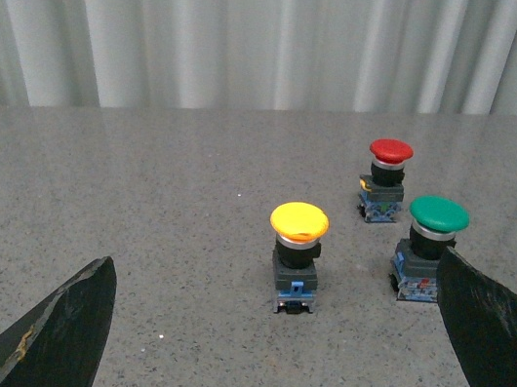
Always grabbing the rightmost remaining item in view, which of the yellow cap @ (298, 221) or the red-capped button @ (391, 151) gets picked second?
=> the yellow cap
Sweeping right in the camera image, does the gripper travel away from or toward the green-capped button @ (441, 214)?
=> toward
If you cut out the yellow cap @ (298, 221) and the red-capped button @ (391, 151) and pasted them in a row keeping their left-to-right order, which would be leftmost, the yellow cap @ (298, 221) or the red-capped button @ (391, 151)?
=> the yellow cap
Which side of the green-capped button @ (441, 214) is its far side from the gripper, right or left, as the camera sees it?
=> right
